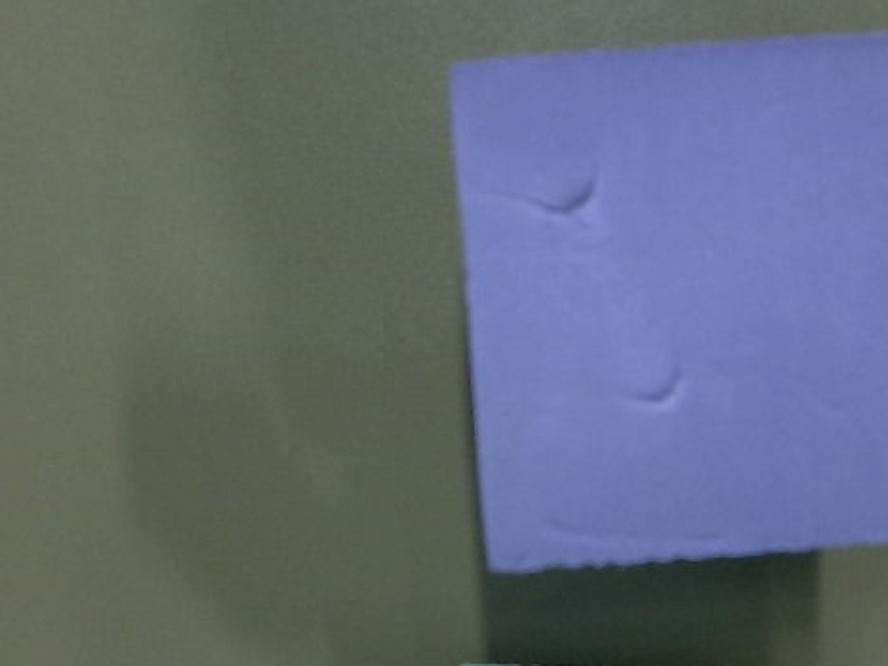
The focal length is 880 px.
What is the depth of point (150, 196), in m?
0.16
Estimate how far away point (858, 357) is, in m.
0.10
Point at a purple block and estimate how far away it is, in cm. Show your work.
Pixel: (725, 281)
Opposite edges: (709, 45), (745, 554)
Apparent size = sqrt((745 - 709)**2 + (554 - 45)**2) = 510 px
Actual size ~ 6.0 cm
Distance = focal length * actual size / apparent size = 880 * 6.0 / 510 = 10.4 cm
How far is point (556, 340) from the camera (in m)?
0.10
